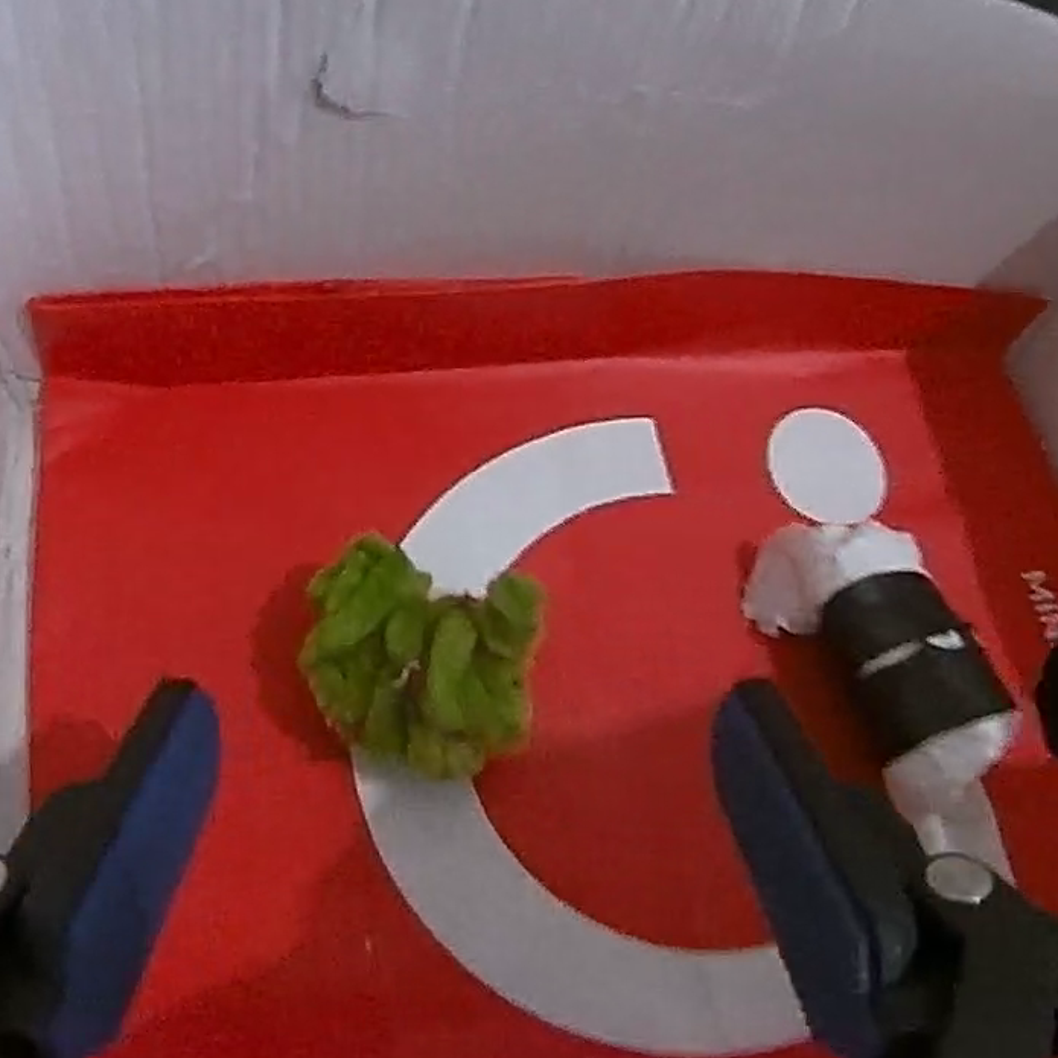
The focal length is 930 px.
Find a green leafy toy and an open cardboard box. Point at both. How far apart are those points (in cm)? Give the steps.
Green leafy toy: pixel (427, 666), depth ≈ 14.5 cm
Open cardboard box: pixel (510, 72), depth ≈ 15.4 cm
Gap across the image ≈ 10.2 cm
Depth gap = 15.4 − 14.5 = 0.9 cm
Straight-line distance = √(gap across the image² + depth gap²) = √(10.2² + 0.9²) = 10.2 cm
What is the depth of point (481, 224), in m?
0.18
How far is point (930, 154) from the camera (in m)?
0.18
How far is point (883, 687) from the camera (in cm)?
16.4
